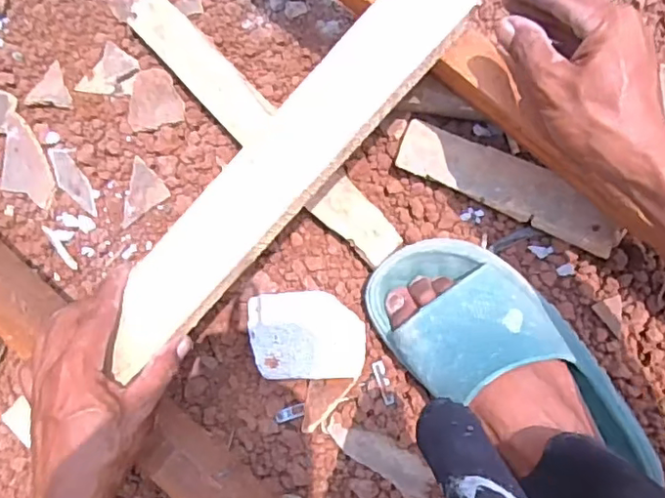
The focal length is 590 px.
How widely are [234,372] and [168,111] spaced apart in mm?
266

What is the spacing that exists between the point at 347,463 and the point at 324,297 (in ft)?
0.519

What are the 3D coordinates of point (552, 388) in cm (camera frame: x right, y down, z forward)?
(17.2, 10.9, 45.6)

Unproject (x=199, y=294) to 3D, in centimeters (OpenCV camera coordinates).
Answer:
(-9.6, 3.3, 43.2)

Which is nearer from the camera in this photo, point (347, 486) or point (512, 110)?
point (512, 110)

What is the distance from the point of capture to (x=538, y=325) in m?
0.470

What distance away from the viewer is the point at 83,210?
2.006 ft

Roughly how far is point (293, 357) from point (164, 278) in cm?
13.2

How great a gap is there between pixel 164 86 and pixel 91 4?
0.123m

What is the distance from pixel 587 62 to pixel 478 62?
10.8 centimetres

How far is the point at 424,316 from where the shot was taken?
482 mm

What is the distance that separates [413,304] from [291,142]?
0.583ft

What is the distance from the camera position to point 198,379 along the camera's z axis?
60.2 centimetres

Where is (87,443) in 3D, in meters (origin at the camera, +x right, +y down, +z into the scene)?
(-0.155, 0.124, 0.374)

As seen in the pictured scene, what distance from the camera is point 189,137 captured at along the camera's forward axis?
594 mm

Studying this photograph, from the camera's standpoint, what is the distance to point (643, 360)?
19.82 inches

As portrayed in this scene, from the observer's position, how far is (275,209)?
427 mm

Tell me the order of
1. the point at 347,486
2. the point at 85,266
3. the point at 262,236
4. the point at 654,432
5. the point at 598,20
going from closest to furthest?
the point at 598,20 → the point at 262,236 → the point at 654,432 → the point at 347,486 → the point at 85,266

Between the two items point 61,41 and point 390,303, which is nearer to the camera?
point 390,303

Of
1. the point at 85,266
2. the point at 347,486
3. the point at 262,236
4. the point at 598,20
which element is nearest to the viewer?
the point at 598,20

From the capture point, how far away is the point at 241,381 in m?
0.569

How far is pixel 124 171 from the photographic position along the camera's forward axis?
61.1cm

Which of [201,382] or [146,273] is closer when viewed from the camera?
[146,273]
